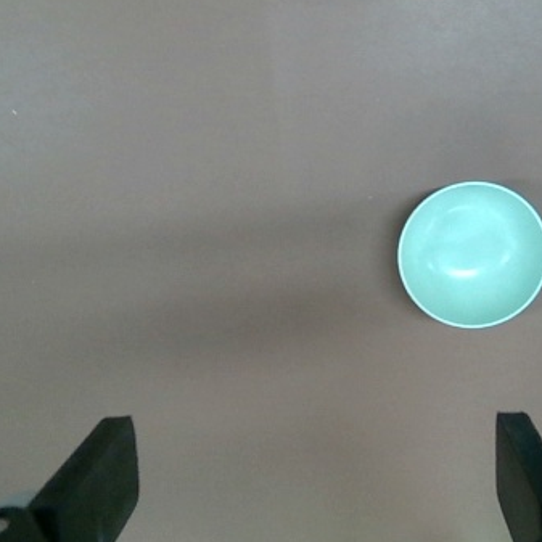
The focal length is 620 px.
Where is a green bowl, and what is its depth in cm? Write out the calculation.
Pixel: (473, 253)
Opposite edges: (473, 182), (473, 327)
Span in pixels = 327 - 182 = 145 px
Physical span ~ 13.6 cm
Depth = focal length * physical span / span in pixels = 620 * 13.6 / 145 = 58.2 cm
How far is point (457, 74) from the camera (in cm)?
58.4
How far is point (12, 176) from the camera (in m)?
0.62
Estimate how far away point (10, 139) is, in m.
0.61
